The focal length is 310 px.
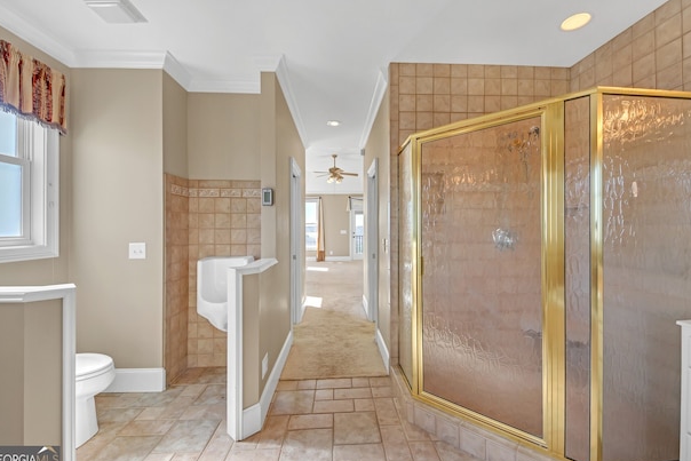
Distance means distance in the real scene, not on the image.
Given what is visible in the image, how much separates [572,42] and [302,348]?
338 cm

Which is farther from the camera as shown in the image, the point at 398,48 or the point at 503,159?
the point at 398,48

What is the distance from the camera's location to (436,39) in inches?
81.7

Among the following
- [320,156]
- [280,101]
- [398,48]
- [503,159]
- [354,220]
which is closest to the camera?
[503,159]

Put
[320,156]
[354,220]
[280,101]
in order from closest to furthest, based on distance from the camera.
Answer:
[280,101] < [320,156] < [354,220]

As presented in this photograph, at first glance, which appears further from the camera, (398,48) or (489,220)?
(398,48)

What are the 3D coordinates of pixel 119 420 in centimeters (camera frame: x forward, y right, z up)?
(205, -143, -120)

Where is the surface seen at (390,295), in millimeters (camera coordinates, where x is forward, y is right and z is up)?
(2464, 359, -511)

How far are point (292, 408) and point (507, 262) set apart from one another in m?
1.70

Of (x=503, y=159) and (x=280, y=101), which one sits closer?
(x=503, y=159)

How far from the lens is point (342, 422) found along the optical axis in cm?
201

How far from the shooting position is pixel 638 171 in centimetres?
139

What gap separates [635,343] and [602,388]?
0.26 meters

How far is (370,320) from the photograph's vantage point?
162 inches

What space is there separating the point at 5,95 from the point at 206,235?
4.64 ft

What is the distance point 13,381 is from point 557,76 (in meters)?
3.54

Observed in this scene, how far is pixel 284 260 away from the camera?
9.46ft

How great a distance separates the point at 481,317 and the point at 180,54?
2.73 m

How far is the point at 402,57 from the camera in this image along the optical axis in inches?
90.0

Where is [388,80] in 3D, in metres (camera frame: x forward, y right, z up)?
(2.42, 0.34, 1.17)

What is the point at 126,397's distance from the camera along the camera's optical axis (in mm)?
2312

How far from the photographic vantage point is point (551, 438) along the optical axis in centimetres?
149

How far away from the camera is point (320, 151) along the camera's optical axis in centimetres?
541
